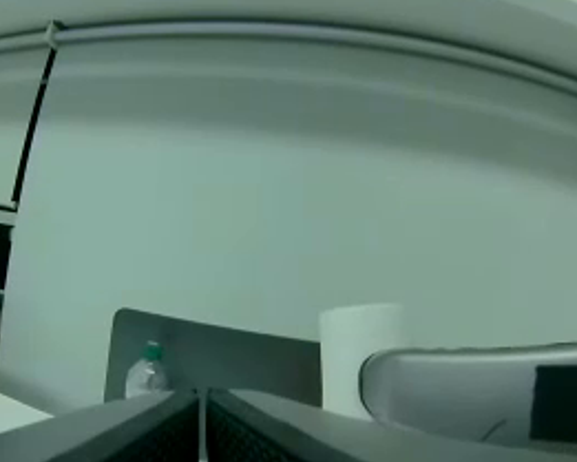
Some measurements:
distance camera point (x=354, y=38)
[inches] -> Approximately 33.0 in.
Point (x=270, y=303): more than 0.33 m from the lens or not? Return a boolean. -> true
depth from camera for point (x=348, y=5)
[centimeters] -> 77.6 cm, roughly.
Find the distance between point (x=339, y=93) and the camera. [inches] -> Point (x=339, y=93) sits about 33.2 in away.
